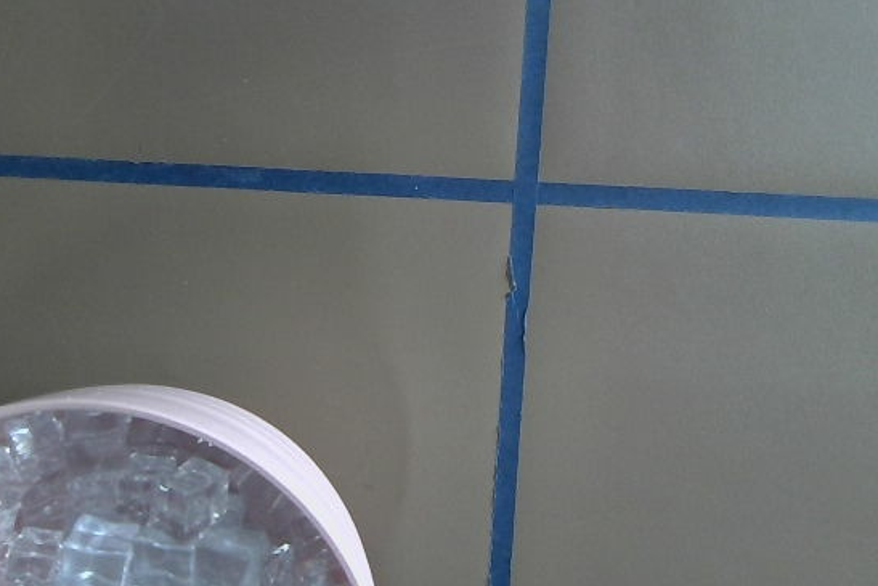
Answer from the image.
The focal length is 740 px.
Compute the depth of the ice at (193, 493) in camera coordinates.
289 mm

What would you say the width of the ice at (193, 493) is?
26 mm

